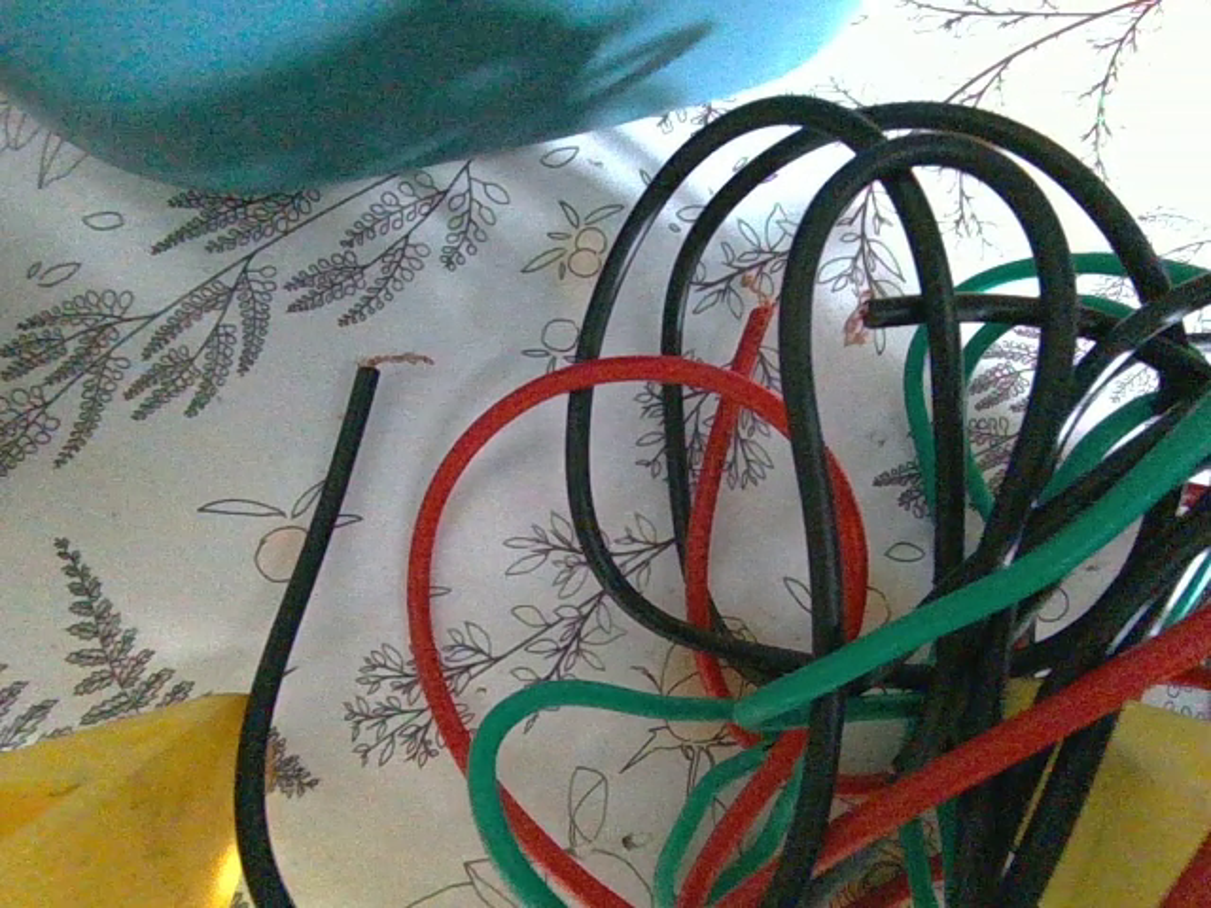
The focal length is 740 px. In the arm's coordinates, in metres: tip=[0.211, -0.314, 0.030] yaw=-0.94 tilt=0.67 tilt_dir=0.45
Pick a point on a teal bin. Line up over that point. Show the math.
Teal bin: pixel (229, 95)
Spot straight below the gripper: (613, 711)
Error right in the image ≈ -0.047 m
Error up in the image ≈ 0.070 m
Image right, in the arm's axes = (cos(yaw), sin(yaw)) = (cos(-0.94), sin(-0.94)) = (0.590, -0.808)
Image up, in the arm's axes = (-sin(yaw), cos(yaw)) = (0.808, 0.590)
Move = error right * image right + error up * image up = -0.047 * (0.590, -0.808) + 0.070 * (0.808, 0.590) = (0.029, 0.079) m
Target = tip + move = (0.211, -0.314) + (0.029, 0.079) = (0.240, -0.235) m
Length of the move = sqrt(0.029^2 + 0.079^2) = 0.084 m
Lined up before moving (within 0.02 m)? 0.084 >= 0.02, so no
